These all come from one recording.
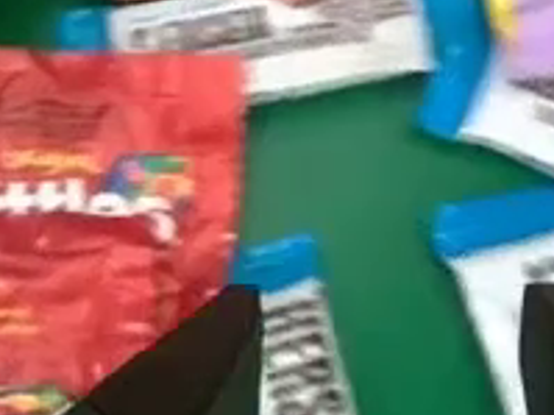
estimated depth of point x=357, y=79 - 203 millimeters
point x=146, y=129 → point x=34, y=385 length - 57 millimeters
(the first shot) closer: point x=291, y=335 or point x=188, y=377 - Point x=188, y=377
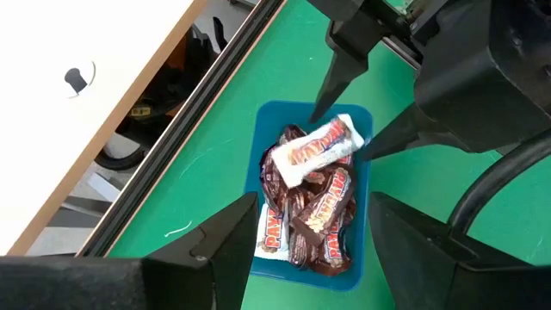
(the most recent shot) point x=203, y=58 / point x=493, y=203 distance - 927 millimeters
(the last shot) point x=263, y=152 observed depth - 318 millimeters
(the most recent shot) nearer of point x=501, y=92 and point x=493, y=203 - Point x=501, y=92
